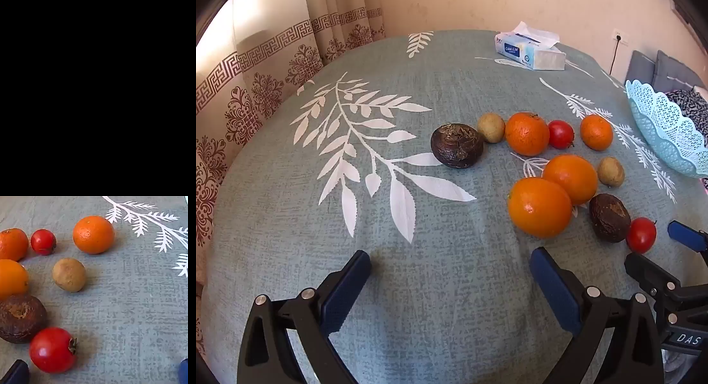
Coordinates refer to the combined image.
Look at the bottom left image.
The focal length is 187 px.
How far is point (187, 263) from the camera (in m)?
0.158
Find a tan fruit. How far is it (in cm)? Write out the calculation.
Position in the image: (69, 274)
Edge pixels: (54, 265), (86, 283)
Span in the image = √((86 - 54)² + (283 - 265)²) = 37 px
Actual span ≈ 2.8 cm
Distance = focal length · actual span / span in the image = 187 · 2.8 / 37 = 14.2 cm
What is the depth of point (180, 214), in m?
0.211
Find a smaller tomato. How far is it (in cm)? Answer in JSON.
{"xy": [43, 242], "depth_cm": 16.5}
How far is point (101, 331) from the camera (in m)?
0.126
